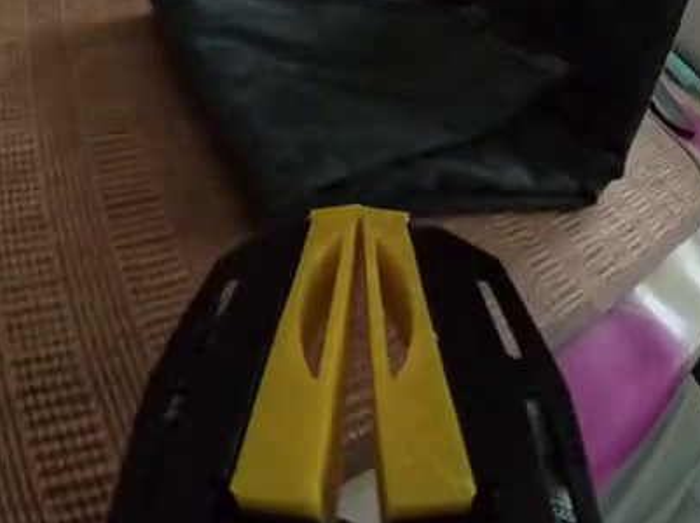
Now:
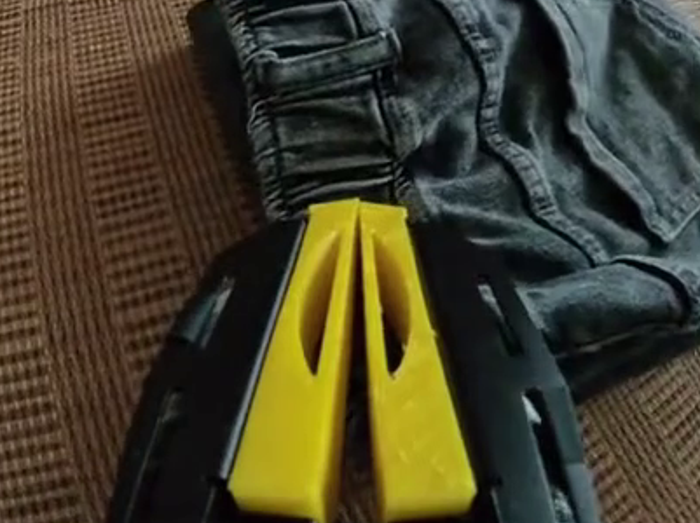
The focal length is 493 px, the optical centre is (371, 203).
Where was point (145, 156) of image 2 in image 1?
[113, 71]
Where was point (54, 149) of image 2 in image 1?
[50, 61]
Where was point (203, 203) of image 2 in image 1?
[149, 99]
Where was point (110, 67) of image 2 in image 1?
[89, 22]
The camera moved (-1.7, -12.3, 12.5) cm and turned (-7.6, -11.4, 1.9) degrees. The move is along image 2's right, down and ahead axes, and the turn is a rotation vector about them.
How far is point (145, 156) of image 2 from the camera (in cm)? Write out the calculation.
Same point in image 1: (113, 71)
Lens distortion: too large to triangulate
Depth: about 24.7 cm
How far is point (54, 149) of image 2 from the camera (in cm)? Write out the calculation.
Same point in image 1: (50, 61)
Lens distortion: too large to triangulate
Depth: about 23.8 cm
